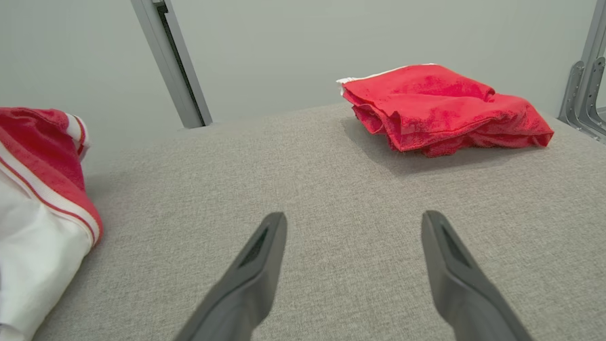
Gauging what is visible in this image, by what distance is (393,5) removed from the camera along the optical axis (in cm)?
71.5

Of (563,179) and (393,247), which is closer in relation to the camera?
(393,247)

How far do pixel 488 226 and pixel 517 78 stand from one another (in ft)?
2.616

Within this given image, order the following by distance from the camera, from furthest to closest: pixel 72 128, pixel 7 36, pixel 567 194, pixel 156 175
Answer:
pixel 7 36
pixel 156 175
pixel 72 128
pixel 567 194

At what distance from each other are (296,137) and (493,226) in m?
0.224

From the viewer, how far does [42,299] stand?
21.1 cm

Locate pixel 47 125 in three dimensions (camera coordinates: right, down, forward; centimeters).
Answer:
(-19.6, -3.4, 28.3)

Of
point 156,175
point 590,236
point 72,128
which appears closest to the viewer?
point 590,236

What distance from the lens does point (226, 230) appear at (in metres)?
0.253

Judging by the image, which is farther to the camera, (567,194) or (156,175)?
(156,175)

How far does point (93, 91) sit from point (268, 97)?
13.82 inches

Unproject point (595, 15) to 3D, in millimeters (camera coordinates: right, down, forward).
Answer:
(733, -395, 759)

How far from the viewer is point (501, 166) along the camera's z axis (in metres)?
0.272

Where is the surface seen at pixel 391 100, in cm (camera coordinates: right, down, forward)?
(7.9, -6.2, 29.5)

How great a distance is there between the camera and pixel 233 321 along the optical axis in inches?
2.74

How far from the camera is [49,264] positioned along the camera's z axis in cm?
22.2

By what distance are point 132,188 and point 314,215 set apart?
18.3cm

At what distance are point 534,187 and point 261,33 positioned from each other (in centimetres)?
62.0

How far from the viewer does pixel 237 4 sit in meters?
0.692

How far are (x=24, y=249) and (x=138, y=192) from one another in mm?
103

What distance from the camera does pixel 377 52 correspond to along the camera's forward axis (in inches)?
29.90

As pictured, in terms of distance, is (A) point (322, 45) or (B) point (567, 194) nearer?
(B) point (567, 194)

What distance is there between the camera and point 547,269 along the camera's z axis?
0.183 meters
